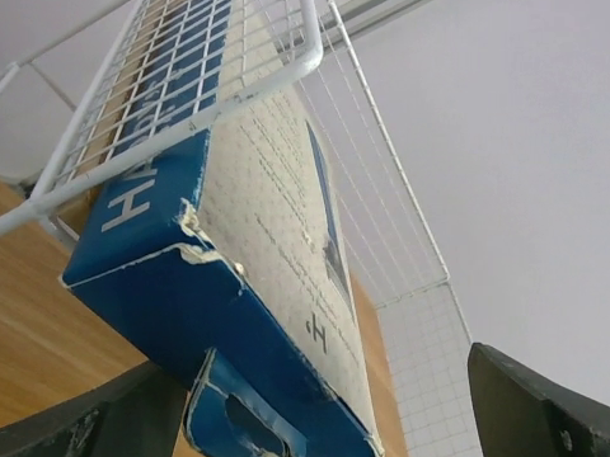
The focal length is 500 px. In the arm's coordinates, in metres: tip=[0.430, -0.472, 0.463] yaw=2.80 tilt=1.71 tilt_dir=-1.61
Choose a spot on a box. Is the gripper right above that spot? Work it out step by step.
Box: at (207, 257)
Where the gripper would land: (327, 359)
Offset right in the picture: about -0.053 m
Offset up in the picture: about -0.025 m, ignoring height (the point only appears above the landing spot because of the viewpoint)
Picture right, in the arm's axes = (cos(yaw), sin(yaw)) = (cos(2.80), sin(2.80)) = (-0.942, 0.335)
Picture up, in the arm's axes = (-sin(yaw), cos(yaw)) = (-0.335, -0.942)
Move = offset right * picture right + offset up * picture up = -0.053 * (-0.942, 0.335) + (-0.025) * (-0.335, -0.942) = (0.058, 0.006) m
Goal = tip + move = (0.430, -0.472) + (0.058, 0.006) = (0.488, -0.466) m
Distance to move = sqrt(0.058^2 + 0.006^2) = 0.058 m
Lined up (within 0.02 m)? 0.058 >= 0.02, so no
